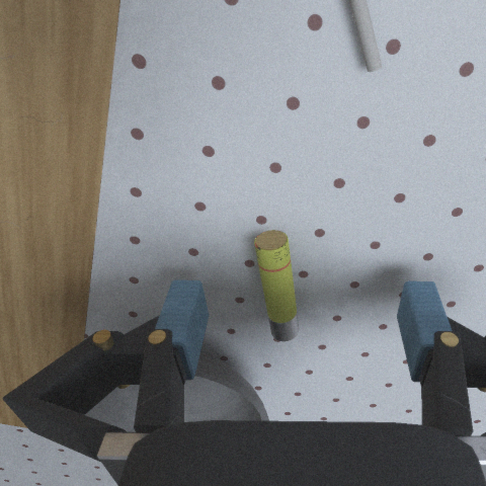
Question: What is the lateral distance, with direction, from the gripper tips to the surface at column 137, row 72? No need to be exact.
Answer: Just about 4 centimeters left.

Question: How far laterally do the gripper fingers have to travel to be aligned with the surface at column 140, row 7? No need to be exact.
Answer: Roughly 4 centimeters left for the surface at column 140, row 7.

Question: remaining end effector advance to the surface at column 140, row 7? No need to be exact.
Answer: Approximately 1 centimeter.

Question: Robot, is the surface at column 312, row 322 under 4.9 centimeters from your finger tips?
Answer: yes

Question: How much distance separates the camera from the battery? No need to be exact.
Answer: The camera is 13 centimeters from the battery.

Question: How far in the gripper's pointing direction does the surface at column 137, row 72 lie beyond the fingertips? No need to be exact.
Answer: That'd be 1 centimeter.

